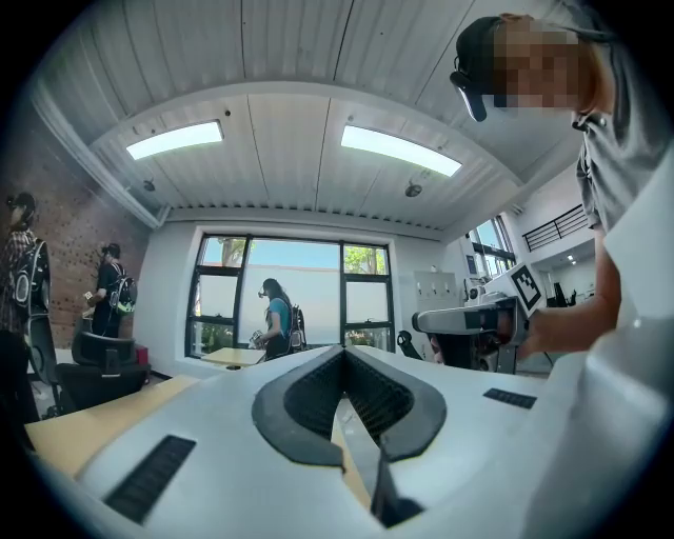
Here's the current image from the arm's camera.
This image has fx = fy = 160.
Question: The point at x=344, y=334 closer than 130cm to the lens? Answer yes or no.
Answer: no

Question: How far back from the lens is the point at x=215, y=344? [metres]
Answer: 2.072

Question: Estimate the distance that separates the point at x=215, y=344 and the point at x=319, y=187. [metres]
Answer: 2.967

